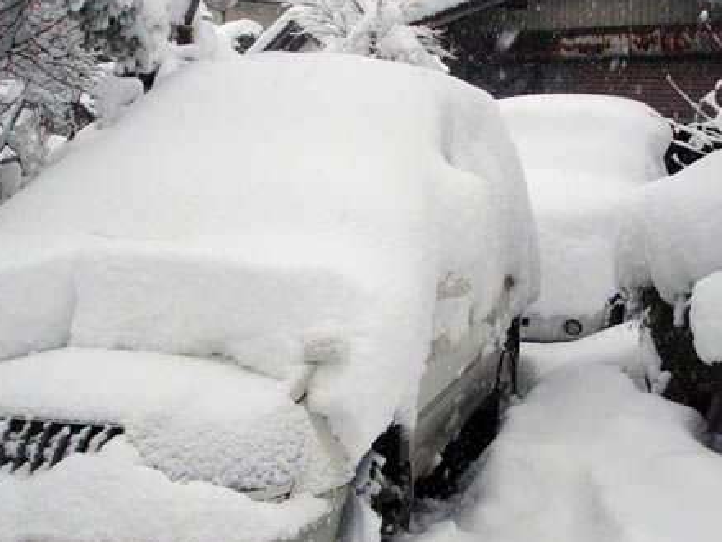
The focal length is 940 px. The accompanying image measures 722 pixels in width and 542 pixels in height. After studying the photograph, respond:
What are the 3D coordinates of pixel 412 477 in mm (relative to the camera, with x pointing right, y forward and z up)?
(186, 3373, -741)

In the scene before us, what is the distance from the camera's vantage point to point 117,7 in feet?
15.4

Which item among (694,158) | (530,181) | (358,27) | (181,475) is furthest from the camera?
(358,27)

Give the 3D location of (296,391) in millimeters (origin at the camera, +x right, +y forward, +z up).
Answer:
(-185, 2698, -345)

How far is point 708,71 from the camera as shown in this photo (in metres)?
13.2

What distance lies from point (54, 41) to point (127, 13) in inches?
33.3

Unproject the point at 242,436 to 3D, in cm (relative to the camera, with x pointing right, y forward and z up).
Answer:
(-32, 257, -45)

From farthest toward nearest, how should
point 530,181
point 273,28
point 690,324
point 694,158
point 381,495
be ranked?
point 273,28 > point 694,158 > point 530,181 > point 690,324 > point 381,495

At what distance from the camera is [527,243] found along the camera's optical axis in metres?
5.25

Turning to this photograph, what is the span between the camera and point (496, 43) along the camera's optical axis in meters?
15.1

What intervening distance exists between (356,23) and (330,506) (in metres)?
13.1

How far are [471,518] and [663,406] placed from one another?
119cm

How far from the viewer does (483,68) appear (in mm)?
15491

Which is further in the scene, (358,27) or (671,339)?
(358,27)

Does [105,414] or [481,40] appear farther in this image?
[481,40]

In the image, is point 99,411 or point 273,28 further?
point 273,28

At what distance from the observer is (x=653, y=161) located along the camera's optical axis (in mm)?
8694

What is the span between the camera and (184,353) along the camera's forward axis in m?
3.00

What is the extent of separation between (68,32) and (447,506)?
11.0 feet

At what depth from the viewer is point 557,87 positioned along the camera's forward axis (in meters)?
14.7

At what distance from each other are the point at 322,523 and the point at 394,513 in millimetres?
787

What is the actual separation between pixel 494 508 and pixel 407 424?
1.03 metres

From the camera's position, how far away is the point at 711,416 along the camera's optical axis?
427cm
